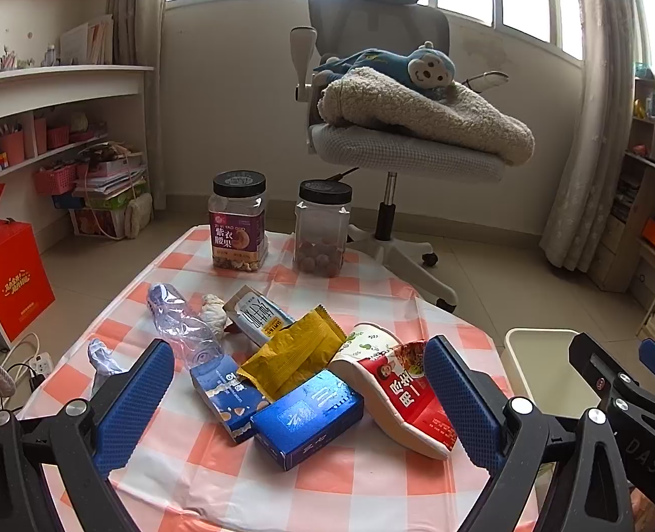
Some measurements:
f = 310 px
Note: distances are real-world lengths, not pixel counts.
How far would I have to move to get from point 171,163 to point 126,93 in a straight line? The distance is about 44.4cm.
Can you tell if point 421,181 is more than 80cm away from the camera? Yep.
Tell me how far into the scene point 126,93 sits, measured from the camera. Depth: 94.3cm.
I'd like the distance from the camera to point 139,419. That's 7.5cm.
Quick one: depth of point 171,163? It's 132.6cm away.
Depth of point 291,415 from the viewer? The camera is 27.7cm from point 291,415.
